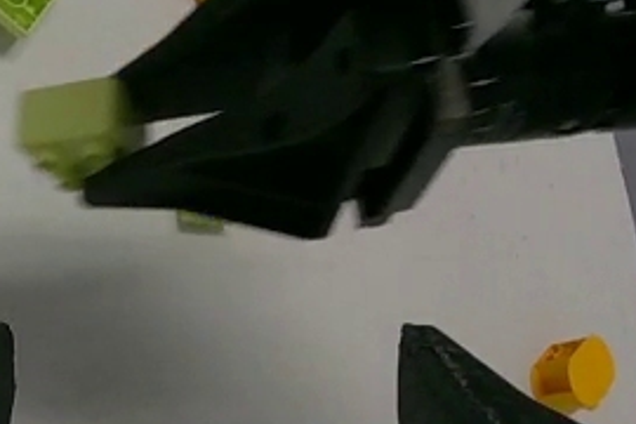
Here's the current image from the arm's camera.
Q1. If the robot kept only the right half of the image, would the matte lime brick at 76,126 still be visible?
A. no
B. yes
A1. A.

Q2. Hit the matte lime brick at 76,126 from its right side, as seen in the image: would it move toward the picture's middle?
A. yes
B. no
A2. B.

